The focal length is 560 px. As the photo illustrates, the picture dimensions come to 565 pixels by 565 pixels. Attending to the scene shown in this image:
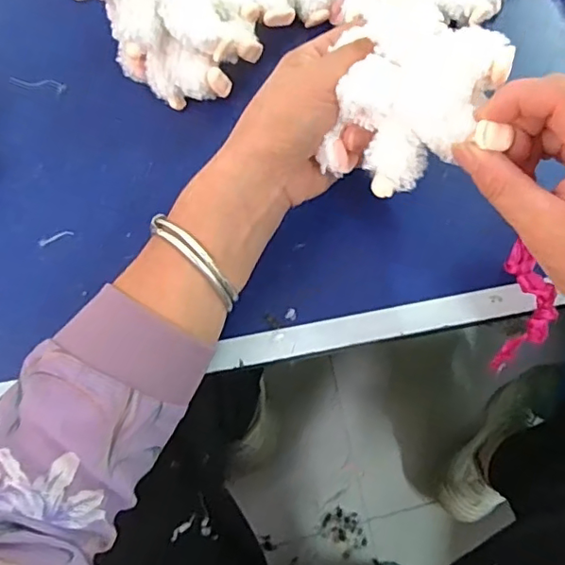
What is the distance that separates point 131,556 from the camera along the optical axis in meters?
0.44

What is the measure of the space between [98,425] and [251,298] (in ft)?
0.39

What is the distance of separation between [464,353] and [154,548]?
580mm

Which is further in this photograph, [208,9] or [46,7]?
[46,7]

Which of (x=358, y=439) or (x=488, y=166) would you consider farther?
(x=358, y=439)

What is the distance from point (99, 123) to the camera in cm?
43.3

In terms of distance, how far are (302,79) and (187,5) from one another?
5.01 inches

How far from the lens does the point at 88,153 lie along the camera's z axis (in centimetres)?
42.7

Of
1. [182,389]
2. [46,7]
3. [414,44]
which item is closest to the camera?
[414,44]

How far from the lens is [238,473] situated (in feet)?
2.82

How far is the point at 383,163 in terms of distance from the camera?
0.30 m

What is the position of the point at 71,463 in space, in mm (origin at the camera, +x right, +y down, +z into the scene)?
(-107, 92, 315)

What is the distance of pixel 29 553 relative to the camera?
30.3 cm

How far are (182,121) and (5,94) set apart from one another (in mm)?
143

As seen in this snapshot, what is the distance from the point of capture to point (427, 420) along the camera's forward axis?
87.1 cm

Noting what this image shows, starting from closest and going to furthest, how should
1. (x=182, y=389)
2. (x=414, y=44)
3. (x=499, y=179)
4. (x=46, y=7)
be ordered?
(x=499, y=179) < (x=414, y=44) < (x=182, y=389) < (x=46, y=7)

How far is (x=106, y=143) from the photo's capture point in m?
0.43

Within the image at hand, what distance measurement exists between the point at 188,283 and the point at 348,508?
63.9 cm

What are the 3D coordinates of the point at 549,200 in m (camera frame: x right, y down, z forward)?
(0.126, -0.038, 0.249)

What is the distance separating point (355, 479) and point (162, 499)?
0.47m

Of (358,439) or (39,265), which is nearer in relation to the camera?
(39,265)

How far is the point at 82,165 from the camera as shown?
1.390ft

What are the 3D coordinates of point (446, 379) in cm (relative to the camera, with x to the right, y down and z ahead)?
(26.1, 15.1, 87.7)
